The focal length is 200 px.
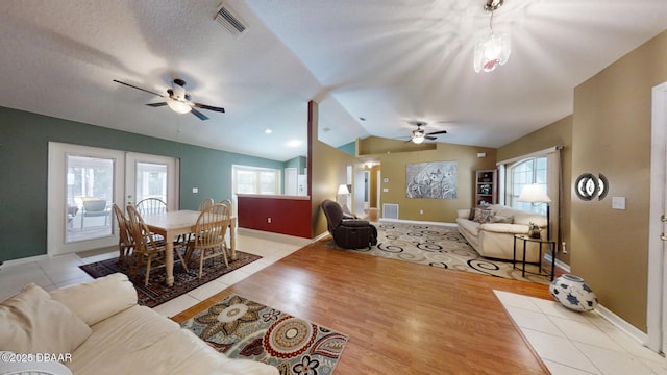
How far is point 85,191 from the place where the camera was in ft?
12.1

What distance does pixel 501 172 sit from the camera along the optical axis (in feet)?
17.0

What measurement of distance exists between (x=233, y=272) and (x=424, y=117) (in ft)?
14.8

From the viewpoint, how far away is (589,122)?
82.8 inches

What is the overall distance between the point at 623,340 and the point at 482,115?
10.6 ft

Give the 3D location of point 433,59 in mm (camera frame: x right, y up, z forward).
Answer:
(1182, 1516, 2318)

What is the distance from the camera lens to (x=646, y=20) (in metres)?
1.46

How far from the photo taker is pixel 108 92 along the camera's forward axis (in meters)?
2.94

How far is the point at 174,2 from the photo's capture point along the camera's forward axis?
1.87 m

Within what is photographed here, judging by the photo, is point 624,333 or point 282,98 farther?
point 282,98

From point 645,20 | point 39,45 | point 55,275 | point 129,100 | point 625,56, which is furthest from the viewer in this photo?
point 129,100

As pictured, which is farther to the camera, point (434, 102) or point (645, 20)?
point (434, 102)

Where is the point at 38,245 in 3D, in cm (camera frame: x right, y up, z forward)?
(-479, -94, 316)

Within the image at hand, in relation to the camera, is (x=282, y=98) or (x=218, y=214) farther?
(x=282, y=98)

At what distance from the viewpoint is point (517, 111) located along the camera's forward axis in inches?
126

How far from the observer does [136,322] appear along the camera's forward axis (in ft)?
3.80

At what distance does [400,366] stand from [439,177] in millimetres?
5698

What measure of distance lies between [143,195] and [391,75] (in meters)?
5.66

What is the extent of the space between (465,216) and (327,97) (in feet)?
14.7

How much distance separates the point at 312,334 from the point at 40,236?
486 centimetres

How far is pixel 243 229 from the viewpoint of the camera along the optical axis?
16.3ft

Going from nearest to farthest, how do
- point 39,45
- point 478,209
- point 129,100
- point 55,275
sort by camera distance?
point 39,45, point 55,275, point 129,100, point 478,209

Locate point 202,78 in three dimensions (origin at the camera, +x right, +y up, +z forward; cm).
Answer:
(-197, 164, 294)
